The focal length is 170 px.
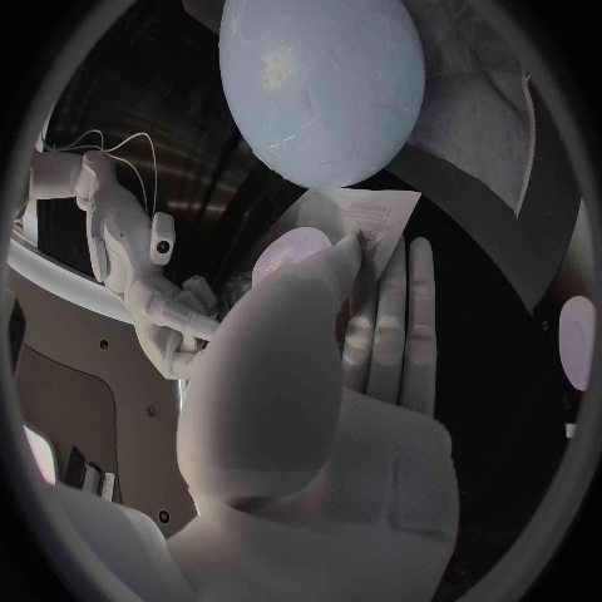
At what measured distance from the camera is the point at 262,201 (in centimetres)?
108.5

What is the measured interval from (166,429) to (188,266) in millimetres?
1051

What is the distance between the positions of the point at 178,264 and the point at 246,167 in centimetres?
82.2

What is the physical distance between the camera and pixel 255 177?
1.087m

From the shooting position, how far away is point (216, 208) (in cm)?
109.6

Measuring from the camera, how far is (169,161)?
2.461ft

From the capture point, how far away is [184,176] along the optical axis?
86.0 centimetres

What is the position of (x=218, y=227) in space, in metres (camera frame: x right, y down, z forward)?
(-0.643, -0.456, 1.178)

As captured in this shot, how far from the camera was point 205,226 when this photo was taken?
112.2cm

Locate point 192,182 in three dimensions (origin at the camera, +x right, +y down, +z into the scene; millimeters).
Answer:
(-745, -648, 912)

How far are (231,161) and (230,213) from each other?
0.318 meters

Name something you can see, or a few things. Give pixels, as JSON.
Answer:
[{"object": "grey cloth", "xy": [482, 105]}, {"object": "balloon", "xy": [320, 82]}, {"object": "packet", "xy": [374, 226]}]

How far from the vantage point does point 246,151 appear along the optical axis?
95.4cm

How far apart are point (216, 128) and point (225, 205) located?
447mm

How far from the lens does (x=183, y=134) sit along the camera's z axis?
28.01 inches
